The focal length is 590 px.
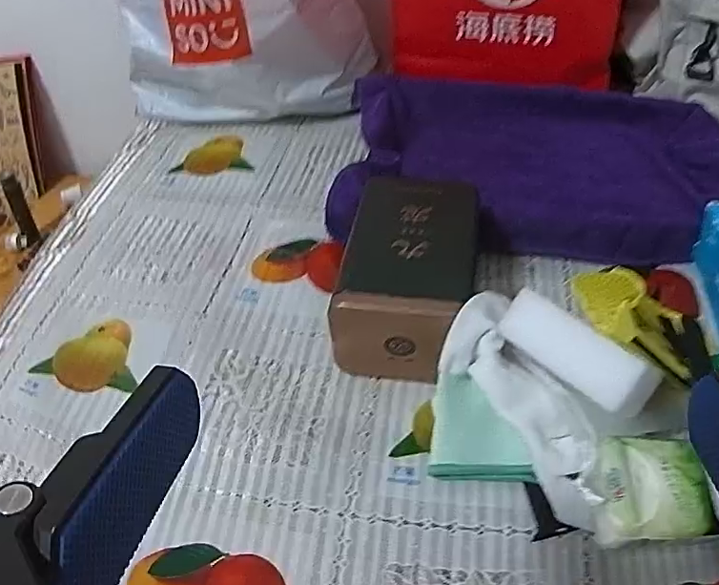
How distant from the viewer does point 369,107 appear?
52.4cm

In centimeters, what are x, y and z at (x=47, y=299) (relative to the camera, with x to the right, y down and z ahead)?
(-24.5, 1.3, 41.3)

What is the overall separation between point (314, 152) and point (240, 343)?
22.6 cm

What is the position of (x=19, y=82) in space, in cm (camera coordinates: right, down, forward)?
(-51.8, -28.3, 72.6)

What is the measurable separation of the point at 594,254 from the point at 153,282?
328mm

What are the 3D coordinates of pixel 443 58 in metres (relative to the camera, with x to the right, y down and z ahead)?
(0.082, -0.235, 0.554)

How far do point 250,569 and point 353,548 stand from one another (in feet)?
0.18

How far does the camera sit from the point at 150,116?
589mm

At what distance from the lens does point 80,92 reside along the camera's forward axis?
0.76m

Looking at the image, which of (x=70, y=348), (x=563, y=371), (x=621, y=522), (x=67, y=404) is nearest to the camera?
(x=621, y=522)

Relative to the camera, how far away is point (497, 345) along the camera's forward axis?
0.998 feet

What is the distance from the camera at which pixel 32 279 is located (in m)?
0.43

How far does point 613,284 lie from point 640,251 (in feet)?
0.42

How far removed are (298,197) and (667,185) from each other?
327 mm

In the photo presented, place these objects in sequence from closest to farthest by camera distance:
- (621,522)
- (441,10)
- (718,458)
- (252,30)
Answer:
(718,458)
(621,522)
(252,30)
(441,10)

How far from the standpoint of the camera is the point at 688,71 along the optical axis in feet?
1.64

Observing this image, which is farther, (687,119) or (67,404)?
(687,119)

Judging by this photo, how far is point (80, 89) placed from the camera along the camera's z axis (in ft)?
2.50

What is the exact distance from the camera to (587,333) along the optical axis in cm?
27.2

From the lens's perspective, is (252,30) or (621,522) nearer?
(621,522)

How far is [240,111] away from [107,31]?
0.32 meters

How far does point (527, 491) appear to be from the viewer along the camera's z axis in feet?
0.97

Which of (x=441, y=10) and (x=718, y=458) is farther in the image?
(x=441, y=10)
